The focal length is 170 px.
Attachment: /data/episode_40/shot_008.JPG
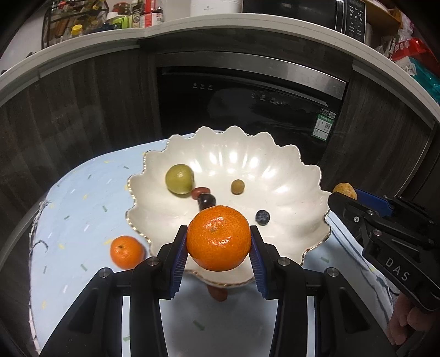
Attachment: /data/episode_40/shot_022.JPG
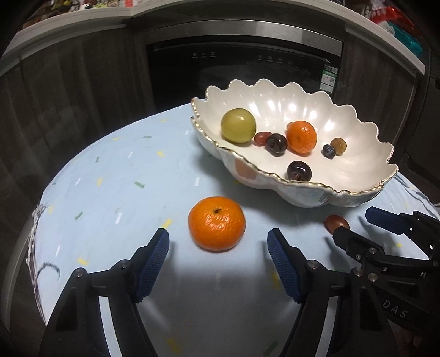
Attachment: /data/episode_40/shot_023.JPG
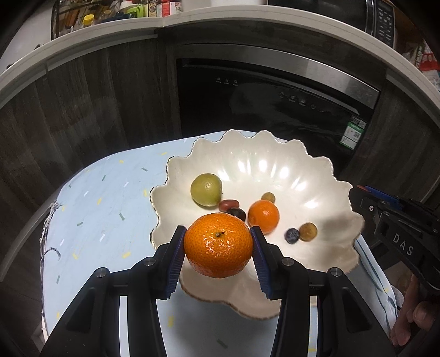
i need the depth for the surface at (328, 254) 174 mm
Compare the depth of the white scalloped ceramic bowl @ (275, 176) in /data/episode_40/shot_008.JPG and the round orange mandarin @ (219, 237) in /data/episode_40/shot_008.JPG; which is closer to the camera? the round orange mandarin
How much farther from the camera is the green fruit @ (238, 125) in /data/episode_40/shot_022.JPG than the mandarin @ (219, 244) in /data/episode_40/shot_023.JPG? 109 mm
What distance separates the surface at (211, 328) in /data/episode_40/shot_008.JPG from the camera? 140 mm
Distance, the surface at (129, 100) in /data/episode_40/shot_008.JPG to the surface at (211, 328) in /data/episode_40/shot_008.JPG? 660 mm
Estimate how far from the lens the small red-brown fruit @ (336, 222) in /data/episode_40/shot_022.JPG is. 134 mm
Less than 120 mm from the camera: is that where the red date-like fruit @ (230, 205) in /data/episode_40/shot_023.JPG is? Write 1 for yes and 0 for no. 0
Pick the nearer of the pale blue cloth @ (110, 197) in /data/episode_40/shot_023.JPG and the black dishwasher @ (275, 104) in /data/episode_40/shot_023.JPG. the pale blue cloth
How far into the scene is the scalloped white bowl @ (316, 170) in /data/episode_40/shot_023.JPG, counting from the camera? 251 mm
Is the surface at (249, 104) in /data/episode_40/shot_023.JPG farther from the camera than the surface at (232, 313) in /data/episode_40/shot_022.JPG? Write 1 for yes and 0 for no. 1
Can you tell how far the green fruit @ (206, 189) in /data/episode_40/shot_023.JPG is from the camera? 228 mm
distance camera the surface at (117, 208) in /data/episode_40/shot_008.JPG 253 mm
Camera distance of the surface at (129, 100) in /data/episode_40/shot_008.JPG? 486 mm
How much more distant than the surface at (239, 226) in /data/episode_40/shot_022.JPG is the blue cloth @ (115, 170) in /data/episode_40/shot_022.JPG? 80 mm
